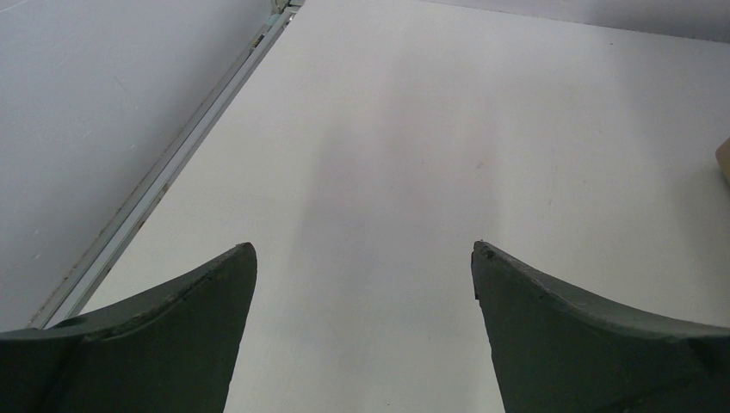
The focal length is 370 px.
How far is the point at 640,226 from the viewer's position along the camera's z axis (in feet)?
0.93

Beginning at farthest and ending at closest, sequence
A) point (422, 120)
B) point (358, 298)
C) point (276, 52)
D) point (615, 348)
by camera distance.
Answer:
point (276, 52), point (422, 120), point (358, 298), point (615, 348)

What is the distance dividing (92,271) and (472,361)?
29.4cm

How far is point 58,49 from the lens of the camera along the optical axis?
0.26 m

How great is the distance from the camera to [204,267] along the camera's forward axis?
11.3cm

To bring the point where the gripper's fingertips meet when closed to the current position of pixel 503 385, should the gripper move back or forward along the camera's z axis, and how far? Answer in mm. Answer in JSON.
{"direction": "back", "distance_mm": 31}

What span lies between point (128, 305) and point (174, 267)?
205 mm

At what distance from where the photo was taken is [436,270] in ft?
0.87

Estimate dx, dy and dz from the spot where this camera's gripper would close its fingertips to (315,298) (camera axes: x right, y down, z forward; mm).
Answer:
(-34, 45, 104)

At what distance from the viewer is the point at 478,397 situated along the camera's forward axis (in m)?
0.22

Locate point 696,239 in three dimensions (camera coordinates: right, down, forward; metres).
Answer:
(0.249, 0.024, 0.276)

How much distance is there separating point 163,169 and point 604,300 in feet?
1.21

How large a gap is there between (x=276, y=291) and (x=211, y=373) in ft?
0.50

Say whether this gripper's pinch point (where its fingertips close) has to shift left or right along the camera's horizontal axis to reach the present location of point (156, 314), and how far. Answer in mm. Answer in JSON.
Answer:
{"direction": "left", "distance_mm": 44}

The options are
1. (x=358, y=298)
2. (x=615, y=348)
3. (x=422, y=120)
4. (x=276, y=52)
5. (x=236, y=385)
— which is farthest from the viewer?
(x=276, y=52)

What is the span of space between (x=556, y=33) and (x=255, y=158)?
37.5cm

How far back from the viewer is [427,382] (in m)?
0.22

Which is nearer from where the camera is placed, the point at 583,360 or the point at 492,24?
the point at 583,360

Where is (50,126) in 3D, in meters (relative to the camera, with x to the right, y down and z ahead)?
(-0.230, -0.059, 0.266)

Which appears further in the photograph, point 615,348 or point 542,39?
point 542,39

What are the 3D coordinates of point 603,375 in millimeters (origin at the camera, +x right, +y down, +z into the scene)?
(44, 31, 68)

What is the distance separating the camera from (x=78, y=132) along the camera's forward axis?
288mm

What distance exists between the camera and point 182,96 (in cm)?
38.4

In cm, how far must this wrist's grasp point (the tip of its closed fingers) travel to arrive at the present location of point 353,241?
13.0

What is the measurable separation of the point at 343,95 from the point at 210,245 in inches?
7.66

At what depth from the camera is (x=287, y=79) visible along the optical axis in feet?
1.27
